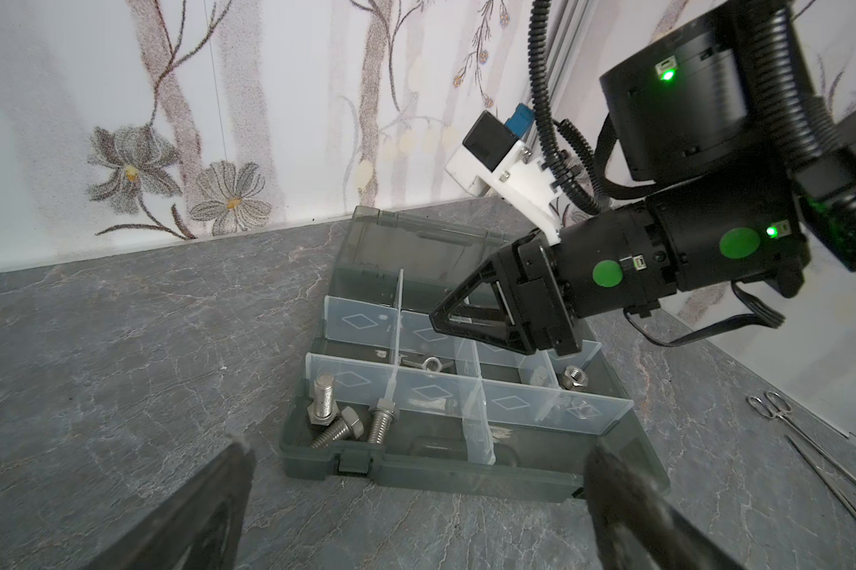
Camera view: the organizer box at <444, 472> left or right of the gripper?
right
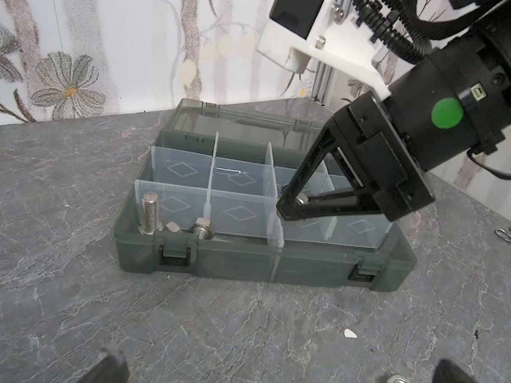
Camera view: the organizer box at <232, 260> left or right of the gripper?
left
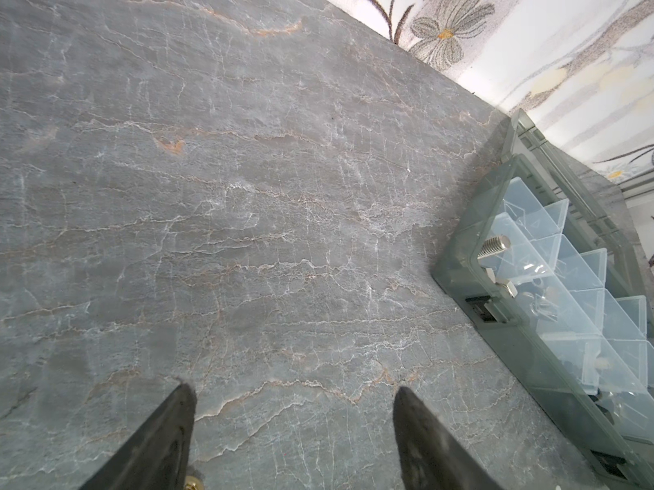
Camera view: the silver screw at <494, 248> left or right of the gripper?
right
